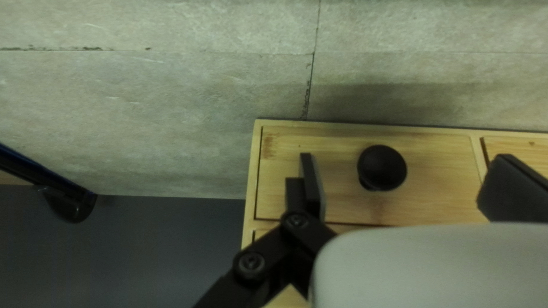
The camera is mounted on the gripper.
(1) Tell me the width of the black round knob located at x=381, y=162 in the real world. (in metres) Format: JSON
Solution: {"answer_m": 0.030}
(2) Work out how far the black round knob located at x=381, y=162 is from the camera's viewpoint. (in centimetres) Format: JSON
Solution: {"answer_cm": 19.6}
